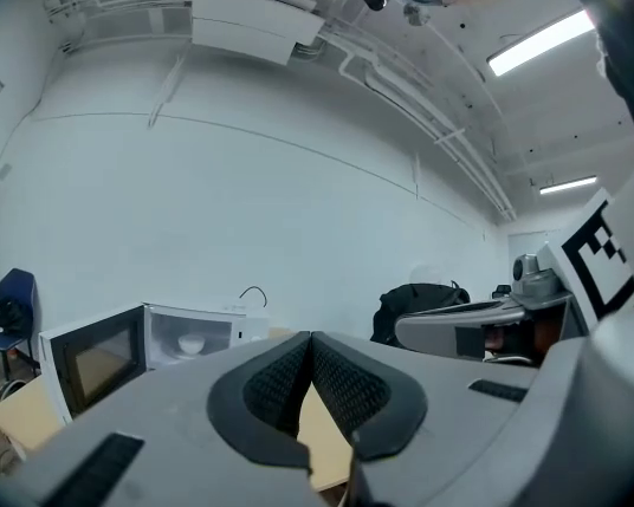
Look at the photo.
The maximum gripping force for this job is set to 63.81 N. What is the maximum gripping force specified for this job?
The maximum gripping force is specified as 63.81 N.

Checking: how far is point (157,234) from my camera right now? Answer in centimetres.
81.4 cm

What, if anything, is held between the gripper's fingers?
Nothing is held.

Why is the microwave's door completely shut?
It is not shut; the door is open.

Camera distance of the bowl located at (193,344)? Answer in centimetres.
50.9 cm

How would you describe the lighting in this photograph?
The room is brightly lit, with glowing rectangular fixtures on the ceiling.

